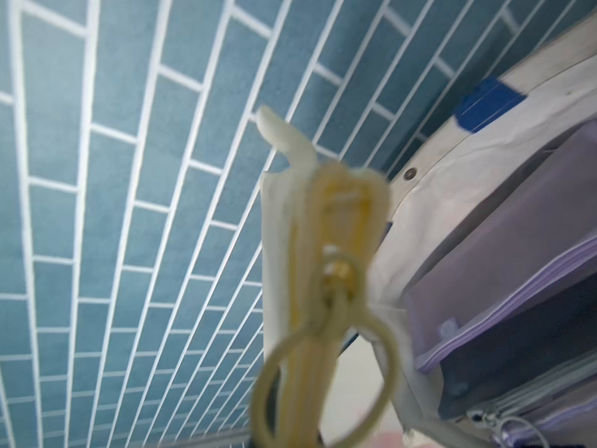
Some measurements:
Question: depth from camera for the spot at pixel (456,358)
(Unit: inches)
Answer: 9.1 in

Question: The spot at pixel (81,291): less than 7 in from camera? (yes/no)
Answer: no

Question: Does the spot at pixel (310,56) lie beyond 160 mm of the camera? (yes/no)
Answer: yes

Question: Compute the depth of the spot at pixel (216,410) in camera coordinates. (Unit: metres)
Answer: 0.634 m

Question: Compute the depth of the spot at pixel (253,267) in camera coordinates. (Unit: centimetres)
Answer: 36.9 cm

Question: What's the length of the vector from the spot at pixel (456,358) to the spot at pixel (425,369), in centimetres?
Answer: 2.9 cm

